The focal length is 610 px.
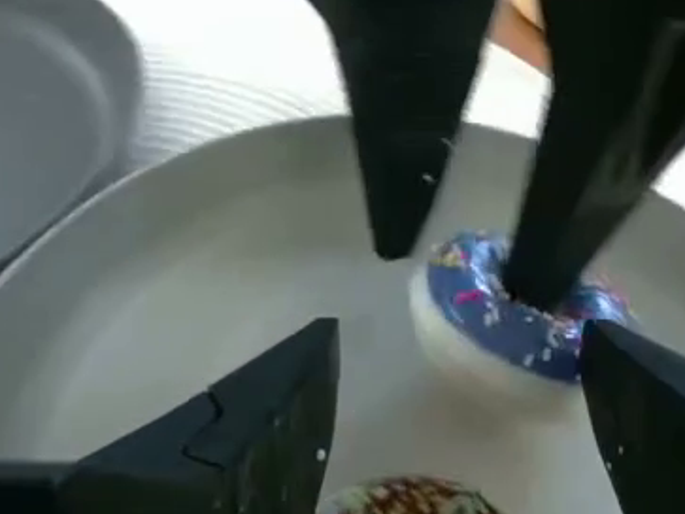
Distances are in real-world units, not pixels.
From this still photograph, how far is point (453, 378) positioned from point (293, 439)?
5.0 centimetres

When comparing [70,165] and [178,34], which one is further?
[178,34]

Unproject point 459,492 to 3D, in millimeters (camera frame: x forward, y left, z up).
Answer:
(107, -21, -41)

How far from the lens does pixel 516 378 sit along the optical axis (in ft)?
0.36

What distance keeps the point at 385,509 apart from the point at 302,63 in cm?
19.2

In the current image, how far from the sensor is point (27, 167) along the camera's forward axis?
18.0cm

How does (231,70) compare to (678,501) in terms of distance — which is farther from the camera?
(231,70)

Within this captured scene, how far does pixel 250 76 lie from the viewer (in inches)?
9.37

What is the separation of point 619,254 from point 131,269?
5.29 inches

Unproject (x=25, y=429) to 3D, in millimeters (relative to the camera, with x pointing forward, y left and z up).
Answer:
(120, 59, -32)

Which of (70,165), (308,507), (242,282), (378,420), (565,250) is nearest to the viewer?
(308,507)

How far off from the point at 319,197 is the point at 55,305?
7.7 cm

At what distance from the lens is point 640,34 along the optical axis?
84 mm

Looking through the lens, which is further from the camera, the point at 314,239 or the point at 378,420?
the point at 314,239

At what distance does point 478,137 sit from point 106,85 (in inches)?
4.83

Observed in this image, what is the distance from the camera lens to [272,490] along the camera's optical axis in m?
0.07

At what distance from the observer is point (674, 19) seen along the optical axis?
0.262ft

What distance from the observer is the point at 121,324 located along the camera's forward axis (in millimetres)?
143

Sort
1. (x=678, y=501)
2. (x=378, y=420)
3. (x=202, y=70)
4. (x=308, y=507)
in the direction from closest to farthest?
(x=678, y=501), (x=308, y=507), (x=378, y=420), (x=202, y=70)

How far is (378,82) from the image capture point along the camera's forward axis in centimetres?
13.9

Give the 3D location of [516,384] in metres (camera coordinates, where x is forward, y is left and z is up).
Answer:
(0.112, -0.032, -0.024)

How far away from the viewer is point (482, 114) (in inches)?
9.28

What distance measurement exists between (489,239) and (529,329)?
2.7cm
